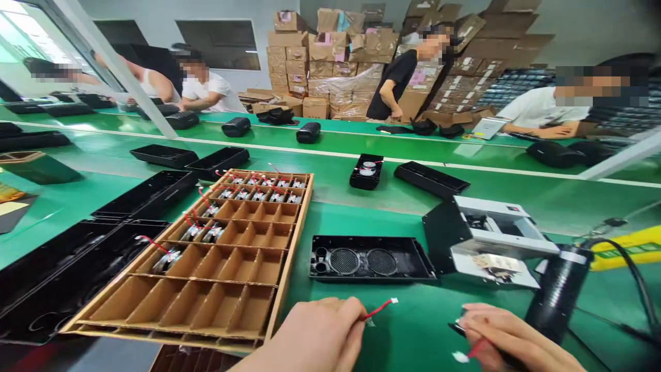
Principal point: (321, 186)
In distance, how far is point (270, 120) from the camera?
45.93 inches

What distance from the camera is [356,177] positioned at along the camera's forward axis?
0.55 m

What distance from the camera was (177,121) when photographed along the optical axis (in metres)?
1.04

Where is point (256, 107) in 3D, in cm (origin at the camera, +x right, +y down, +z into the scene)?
(-125.8, -202.9, 311.4)

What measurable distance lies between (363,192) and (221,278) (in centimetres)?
48.4

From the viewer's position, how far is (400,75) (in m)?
1.21

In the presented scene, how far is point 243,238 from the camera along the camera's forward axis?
36.2 centimetres

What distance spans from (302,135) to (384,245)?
78.5 centimetres

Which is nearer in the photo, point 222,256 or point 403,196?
point 222,256

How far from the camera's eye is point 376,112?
1.61 meters

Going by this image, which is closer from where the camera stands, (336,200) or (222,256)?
(222,256)

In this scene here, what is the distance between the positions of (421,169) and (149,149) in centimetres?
122.4

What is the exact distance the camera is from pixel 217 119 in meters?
1.59

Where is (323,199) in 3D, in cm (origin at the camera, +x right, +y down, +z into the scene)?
(0.5, 5.6, 53.4)

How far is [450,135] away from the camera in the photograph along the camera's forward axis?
3.678ft

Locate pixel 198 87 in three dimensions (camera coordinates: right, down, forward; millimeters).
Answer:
(-1147, -1212, 1491)

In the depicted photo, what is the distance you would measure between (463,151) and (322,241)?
156.5 cm

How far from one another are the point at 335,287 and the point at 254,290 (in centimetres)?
15.6

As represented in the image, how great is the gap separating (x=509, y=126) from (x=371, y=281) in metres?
1.77

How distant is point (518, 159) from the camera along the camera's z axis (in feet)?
3.37
